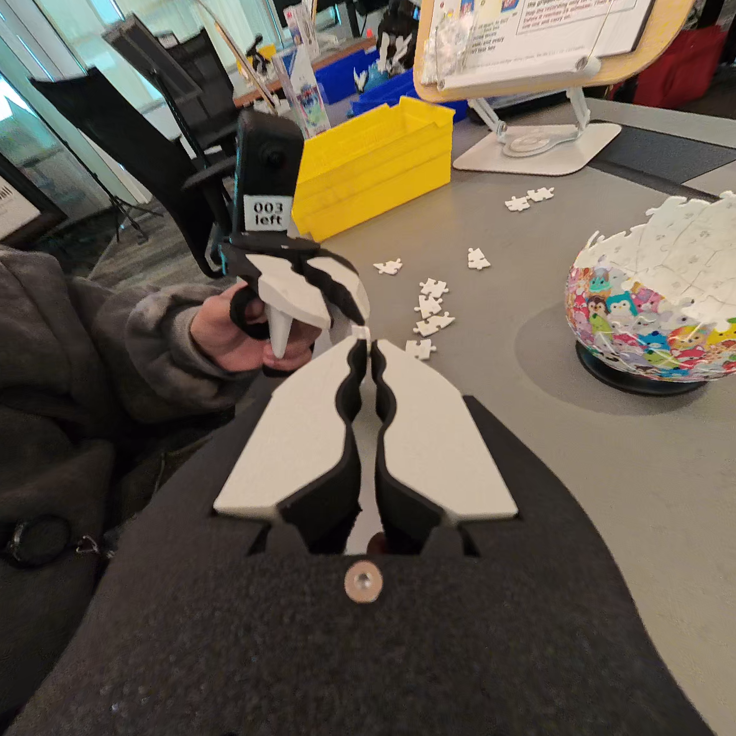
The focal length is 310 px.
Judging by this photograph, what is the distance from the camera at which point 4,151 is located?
3.238 metres

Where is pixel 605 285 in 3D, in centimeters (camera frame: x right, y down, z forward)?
(15.2, -5.3, 19.8)

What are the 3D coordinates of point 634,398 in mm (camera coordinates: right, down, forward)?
(210, 24, 242)

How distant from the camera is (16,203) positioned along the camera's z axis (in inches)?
18.80

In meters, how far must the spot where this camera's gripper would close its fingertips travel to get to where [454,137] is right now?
0.752

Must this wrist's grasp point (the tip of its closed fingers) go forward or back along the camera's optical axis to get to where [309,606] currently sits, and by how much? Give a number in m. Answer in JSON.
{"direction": "back", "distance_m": 0.097}

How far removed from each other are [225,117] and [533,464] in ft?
9.869

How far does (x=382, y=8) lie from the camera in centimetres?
267.8

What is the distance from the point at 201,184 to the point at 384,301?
91.6 centimetres

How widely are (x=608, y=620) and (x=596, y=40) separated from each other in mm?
553

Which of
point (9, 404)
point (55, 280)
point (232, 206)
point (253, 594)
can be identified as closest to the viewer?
point (253, 594)

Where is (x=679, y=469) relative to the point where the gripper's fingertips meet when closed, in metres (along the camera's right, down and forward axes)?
(0.209, 0.079, 0.064)

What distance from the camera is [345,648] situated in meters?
0.042

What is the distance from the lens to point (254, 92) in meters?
1.517

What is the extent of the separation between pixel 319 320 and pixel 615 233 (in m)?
0.389

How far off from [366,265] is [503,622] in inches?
18.18

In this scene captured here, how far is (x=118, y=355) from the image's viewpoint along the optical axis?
34.2 cm

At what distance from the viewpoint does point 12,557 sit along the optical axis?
203 mm

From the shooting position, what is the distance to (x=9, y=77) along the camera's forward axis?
3.136m

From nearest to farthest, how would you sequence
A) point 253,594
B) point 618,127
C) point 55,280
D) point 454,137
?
point 253,594
point 55,280
point 618,127
point 454,137

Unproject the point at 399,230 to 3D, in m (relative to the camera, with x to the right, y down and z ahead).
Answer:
(0.051, -0.223, 0.500)

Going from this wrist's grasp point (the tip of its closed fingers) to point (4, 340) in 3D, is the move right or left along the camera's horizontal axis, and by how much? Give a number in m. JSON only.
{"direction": "left", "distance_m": 0.310}

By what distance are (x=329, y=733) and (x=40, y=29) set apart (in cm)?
585.8

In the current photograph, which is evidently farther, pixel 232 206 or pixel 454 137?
pixel 232 206

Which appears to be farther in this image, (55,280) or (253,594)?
(55,280)

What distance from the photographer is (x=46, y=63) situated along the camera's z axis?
331.1cm
